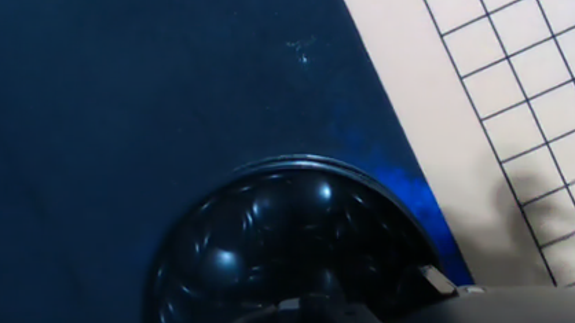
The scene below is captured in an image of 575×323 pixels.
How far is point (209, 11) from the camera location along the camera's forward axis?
0.302 metres

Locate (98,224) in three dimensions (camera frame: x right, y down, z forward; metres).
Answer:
(-0.095, 0.032, 0.310)

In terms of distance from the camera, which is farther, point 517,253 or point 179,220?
point 517,253

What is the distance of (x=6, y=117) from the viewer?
30.7 centimetres

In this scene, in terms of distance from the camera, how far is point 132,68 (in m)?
0.305

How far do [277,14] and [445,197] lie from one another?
0.396 feet

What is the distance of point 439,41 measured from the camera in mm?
300

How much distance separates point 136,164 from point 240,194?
0.071 metres

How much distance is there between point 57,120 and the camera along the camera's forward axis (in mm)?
307

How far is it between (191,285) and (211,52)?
0.112 meters

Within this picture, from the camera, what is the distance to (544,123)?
301mm

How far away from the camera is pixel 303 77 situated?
0.303 meters

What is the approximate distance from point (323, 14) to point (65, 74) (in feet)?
0.431

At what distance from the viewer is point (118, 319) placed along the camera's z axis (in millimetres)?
314

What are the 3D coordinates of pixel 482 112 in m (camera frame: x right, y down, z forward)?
(0.094, -0.024, 0.302)

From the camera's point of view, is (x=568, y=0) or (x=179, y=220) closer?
(x=179, y=220)

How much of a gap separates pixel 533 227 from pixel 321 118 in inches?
4.50

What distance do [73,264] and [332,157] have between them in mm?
140

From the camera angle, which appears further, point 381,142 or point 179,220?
point 381,142

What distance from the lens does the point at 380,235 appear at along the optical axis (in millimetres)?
263

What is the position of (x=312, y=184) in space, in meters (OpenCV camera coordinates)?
(0.011, 0.010, 0.262)
